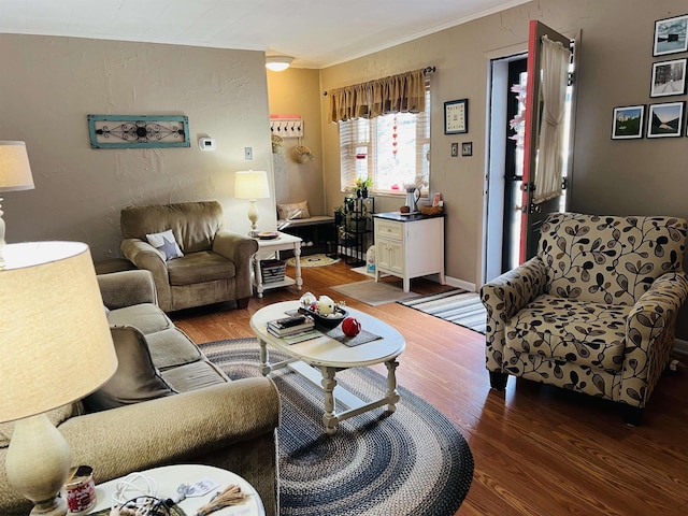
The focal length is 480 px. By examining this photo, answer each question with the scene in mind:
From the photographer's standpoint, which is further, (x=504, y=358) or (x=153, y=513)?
(x=504, y=358)

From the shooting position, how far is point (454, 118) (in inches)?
176

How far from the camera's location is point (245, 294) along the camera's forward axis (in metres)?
4.27

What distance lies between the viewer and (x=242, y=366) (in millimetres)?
3125

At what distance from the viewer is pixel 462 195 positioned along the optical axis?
4504 mm

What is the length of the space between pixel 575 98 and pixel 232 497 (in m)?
3.44

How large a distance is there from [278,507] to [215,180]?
12.6 ft

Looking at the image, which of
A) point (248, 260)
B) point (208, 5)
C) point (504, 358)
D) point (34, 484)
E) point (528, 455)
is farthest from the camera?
point (248, 260)

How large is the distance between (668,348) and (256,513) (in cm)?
246

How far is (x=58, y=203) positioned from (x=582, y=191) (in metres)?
4.37

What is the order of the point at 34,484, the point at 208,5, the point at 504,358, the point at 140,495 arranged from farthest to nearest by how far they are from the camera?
the point at 208,5, the point at 504,358, the point at 140,495, the point at 34,484

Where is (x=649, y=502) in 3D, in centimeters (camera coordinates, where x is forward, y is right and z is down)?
(185, 116, 93)

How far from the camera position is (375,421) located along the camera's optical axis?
2.44m

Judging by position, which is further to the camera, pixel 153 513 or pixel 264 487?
pixel 264 487

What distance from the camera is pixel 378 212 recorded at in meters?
5.70

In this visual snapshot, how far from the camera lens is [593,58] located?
3316mm

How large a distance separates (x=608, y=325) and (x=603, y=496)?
2.77ft

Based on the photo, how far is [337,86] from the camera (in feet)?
19.9

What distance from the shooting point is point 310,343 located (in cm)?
238

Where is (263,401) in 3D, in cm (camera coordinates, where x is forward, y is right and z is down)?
(147, -24, 43)

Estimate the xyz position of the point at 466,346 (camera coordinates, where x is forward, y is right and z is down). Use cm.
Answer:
(334, 84, 61)

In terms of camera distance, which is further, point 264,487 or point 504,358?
point 504,358

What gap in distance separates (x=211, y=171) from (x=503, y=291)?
339 cm
